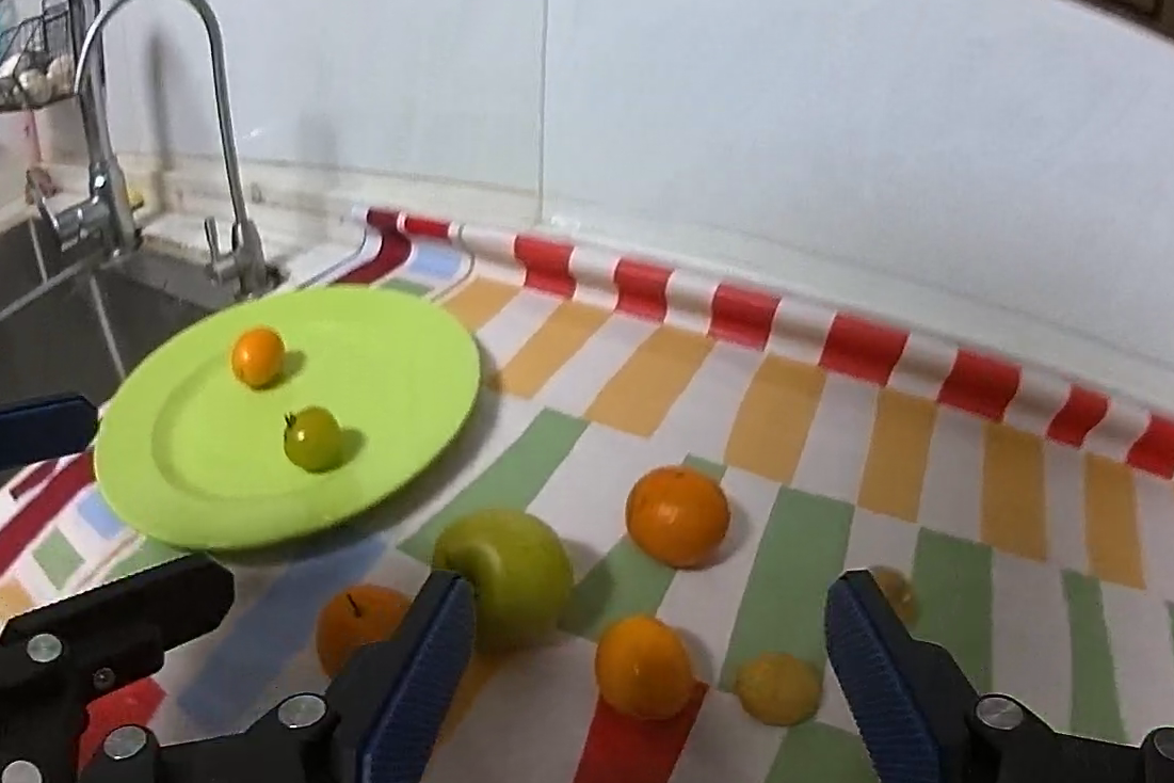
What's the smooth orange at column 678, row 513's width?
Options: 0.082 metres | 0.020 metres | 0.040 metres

0.040 metres

